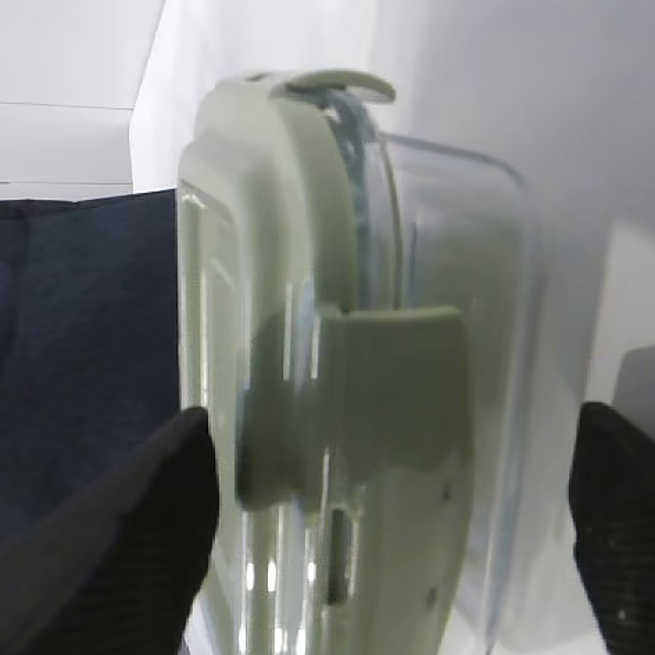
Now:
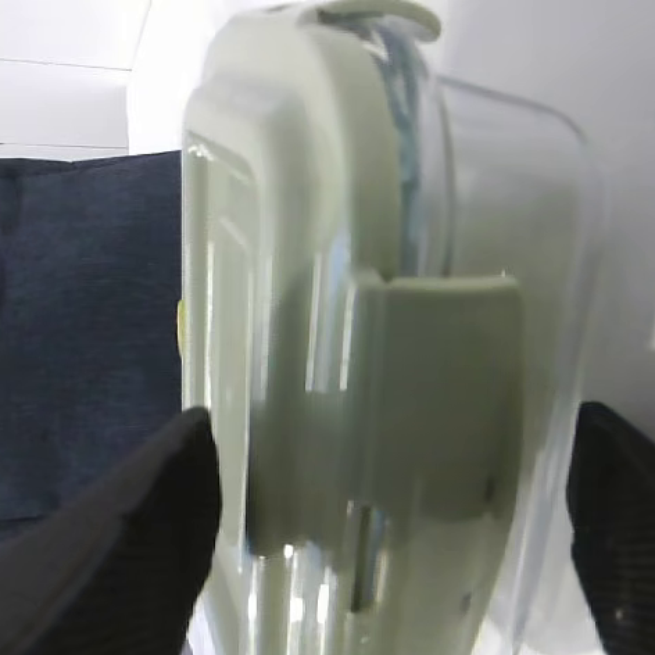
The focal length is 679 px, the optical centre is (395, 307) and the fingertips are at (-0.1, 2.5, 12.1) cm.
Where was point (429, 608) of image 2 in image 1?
[399, 602]
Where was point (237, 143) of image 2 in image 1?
[222, 195]
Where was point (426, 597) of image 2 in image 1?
[396, 591]
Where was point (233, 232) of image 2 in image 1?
[221, 271]
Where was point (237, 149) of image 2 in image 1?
[223, 200]
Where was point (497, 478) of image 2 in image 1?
[453, 481]
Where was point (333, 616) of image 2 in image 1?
[312, 608]
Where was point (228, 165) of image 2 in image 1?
[216, 213]
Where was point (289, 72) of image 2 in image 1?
[261, 137]
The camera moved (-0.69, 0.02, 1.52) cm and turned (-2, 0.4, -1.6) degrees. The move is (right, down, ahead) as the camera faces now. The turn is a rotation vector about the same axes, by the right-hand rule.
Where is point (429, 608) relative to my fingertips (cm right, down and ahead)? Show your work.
In image 1: (399, 602)
Lens distortion: small
With the camera's turn undone = (399, 602) rotated by (2, -0.4, 1.6) degrees = (386, 574)
Shift in x = 386 - 429 = -43 px
Pixels from centre = 386 - 395 = -9 px
Depth = (focal length × move right - pixels from centre × move ahead) / shift = (679 × (-0.69) - (-9) × 1.52) / (-43) = (-468.51 - (-13.68)) / (-43) = -454.83 / (-43) = 10.6 cm
Right of the camera = (x - centre x) × depth / focal length = (429 - 395) × 10.6 / 679 = 0.5 cm
Down from the camera = (y - centre y) × depth / focal length = (608 - 307) × 10.6 / 679 = 4.7 cm
From the fingertips = (right, down, depth) - fingertips = (0.5, 4.7, 10.6) - (-0.1, 2.5, 12.1) = (0.6, 2.2, -1.5) cm
Between the fingers? maybe
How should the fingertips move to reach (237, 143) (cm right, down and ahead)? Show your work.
In image 1: (222, 195)
Lens distortion: small
With the camera's turn undone = (222, 195) rotated by (2, -0.4, 1.6) degrees = (219, 165)
Shift in y = 165 - 143 = 22 px
Pixels from centre = 165 - 307 = -142 px
Depth = (focal length × move down - pixels from centre × move ahead) / shift = (679 × 0.02 - (-142) × 1.52) / 22 = (13.58 - (-215.84)) / 22 = 229.42 / 22 = 10.4 cm
Right of the camera = (x - centre x) × depth / focal length = (237 - 395) × 10.4 / 679 = -2.4 cm
Down from the camera = (y - centre y) × depth / focal length = (143 - 307) × 10.4 / 679 = -2.5 cm
From the fingertips = (right, down, depth) - fingertips = (-2.4, -2.5, 10.4) - (-0.1, 2.5, 12.1) = (-2.3, -5.0, -1.7) cm
Between the fingers? no
